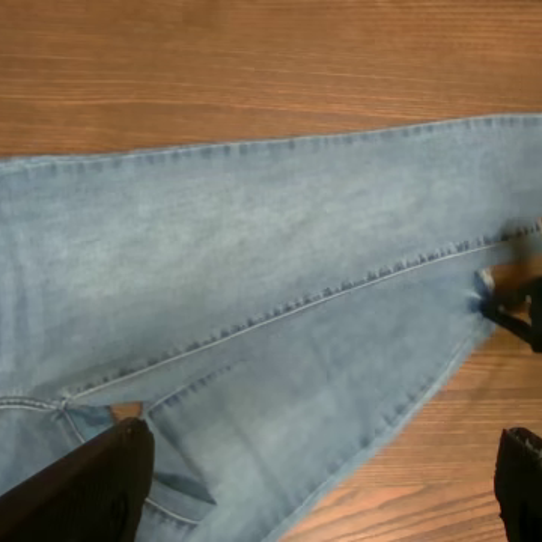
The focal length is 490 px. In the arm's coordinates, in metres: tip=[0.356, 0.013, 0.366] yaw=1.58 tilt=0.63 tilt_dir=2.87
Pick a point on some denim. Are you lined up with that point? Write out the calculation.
Denim: at (228, 283)
Where the gripper would land, going straight down: (247, 364)
Offset right in the image ≈ -0.020 m
Offset up in the image ≈ 0.076 m
Image right, in the arm's axes = (cos(yaw), sin(yaw)) = (cos(1.58), sin(1.58)) = (-0.009, 1.000)
Image up, in the arm's axes = (-sin(yaw), cos(yaw)) = (-1.000, -0.009)
Move = offset right × image right + offset up × image up = -0.020 × (-0.009, 1.000) + 0.076 × (-1.000, -0.009) = (-0.076, -0.021) m
New position = tip + move = (0.356, 0.013) + (-0.076, -0.021) = (0.280, -0.008) m
Length of the move = √((-0.076)² + (-0.021)²) = 0.079 m
Lined up (within 0.02 m)? 0.079 ≥ 0.02, so no
